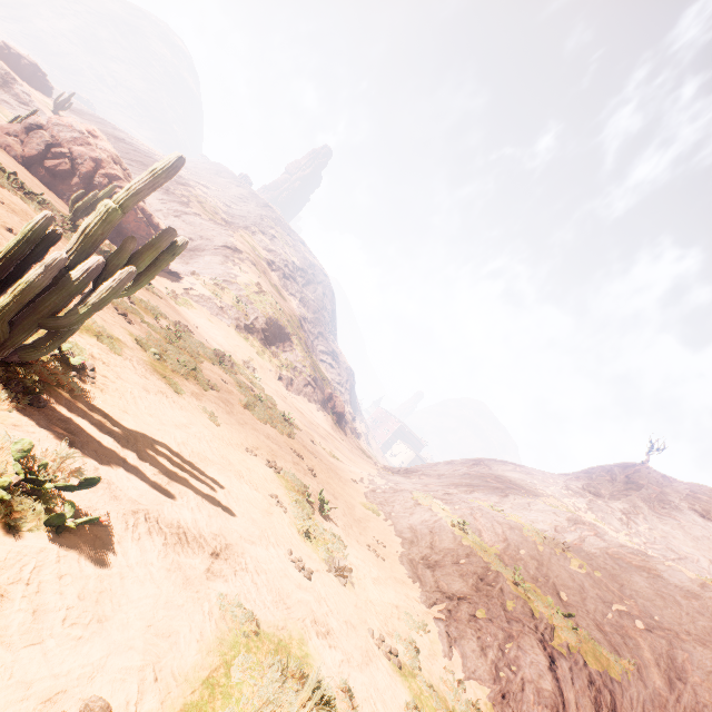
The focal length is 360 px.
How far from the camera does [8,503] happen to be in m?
3.35

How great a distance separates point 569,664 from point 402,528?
23.2ft

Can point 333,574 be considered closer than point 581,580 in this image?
Yes

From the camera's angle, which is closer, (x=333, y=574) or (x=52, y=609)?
(x=52, y=609)

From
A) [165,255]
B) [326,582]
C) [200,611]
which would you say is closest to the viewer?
[200,611]

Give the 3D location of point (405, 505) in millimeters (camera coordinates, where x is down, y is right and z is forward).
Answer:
(7480, 2475, 17797)

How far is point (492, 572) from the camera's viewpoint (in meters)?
12.5

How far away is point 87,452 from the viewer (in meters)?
4.91

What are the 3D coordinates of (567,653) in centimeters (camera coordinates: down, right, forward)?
(821, 585, 982)

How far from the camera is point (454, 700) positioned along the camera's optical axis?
24.3 feet

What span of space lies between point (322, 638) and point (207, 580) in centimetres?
229

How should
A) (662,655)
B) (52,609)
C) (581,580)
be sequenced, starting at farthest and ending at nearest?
(581,580) → (662,655) → (52,609)

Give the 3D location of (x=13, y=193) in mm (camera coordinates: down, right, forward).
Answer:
(-6266, -13153, 13688)

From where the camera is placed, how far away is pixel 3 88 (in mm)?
44594

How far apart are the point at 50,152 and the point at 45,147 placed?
349mm

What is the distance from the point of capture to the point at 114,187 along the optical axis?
16703mm

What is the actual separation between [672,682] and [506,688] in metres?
7.33

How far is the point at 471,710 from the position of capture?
7.51 meters

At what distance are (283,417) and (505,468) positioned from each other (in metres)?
28.6

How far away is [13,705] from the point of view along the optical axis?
7.62ft

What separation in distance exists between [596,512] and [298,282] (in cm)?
5769

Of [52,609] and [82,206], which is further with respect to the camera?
[82,206]

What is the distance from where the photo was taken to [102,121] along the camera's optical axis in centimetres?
6419
